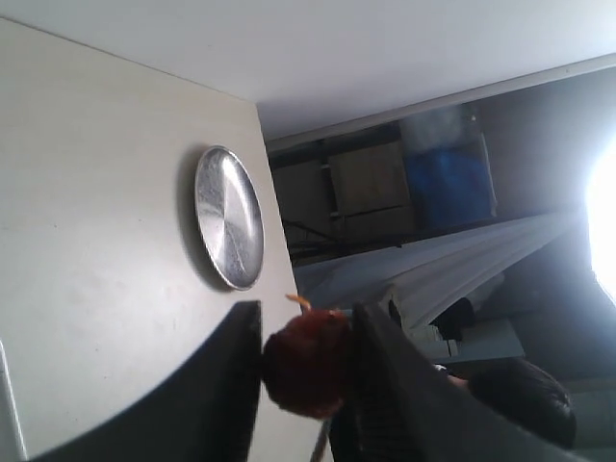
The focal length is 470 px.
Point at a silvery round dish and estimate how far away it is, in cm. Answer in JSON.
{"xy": [225, 197], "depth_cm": 68.1}
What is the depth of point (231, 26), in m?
0.508
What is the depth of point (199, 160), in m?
0.609
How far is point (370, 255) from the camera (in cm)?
236.3
